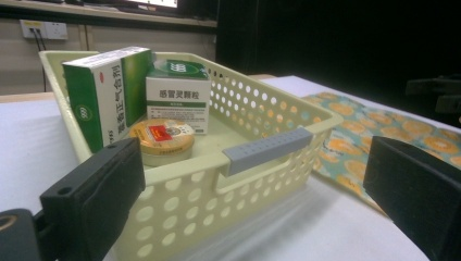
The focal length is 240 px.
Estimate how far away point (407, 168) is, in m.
0.073
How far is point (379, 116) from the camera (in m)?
0.485
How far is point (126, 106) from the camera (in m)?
0.282
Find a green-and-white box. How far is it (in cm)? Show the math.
Position in the image: (178, 83)
Edge pixels: (147, 93), (209, 98)
Apparent span = sqrt((209 - 147)^2 + (98 - 93)^2) = 62 px
Real span: about 7.3 cm
Depth = focal length * real span / apparent span = 240 * 7.3 / 62 = 28.3 cm
